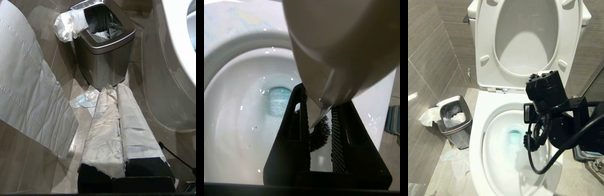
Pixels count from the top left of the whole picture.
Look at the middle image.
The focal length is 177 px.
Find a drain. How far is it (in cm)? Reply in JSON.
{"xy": [279, 99], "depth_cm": 47.1}
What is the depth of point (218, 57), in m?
0.302
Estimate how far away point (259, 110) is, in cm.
44.3
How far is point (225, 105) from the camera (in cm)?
38.0
